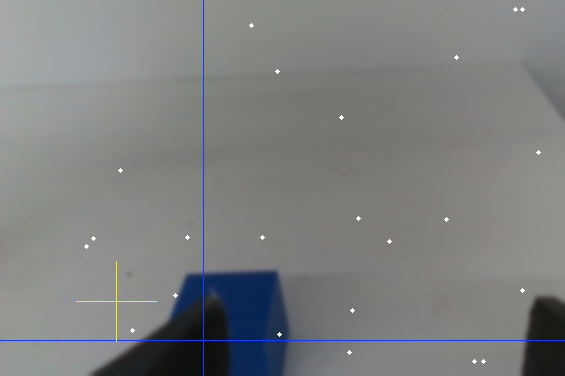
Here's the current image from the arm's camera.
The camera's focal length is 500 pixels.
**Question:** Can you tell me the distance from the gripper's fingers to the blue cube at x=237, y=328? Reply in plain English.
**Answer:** 0.150 metres from the fingertips.

